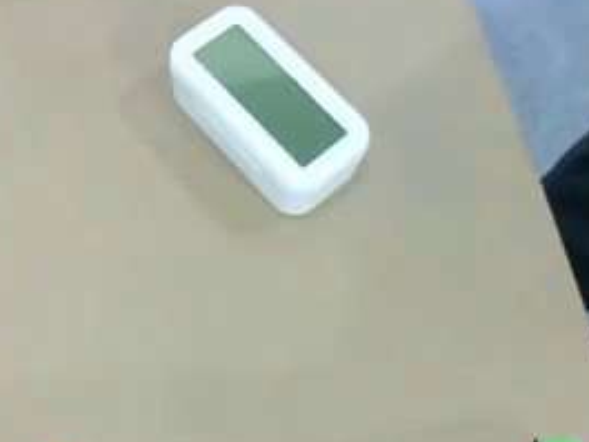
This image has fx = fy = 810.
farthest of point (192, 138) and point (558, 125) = Point (558, 125)
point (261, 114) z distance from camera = 20.0 in
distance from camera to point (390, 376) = 19.7 in
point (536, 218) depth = 21.7 in
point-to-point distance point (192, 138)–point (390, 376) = 8.1 in
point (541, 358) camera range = 20.3 in
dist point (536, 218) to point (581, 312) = 2.8 in
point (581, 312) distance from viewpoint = 20.9 in
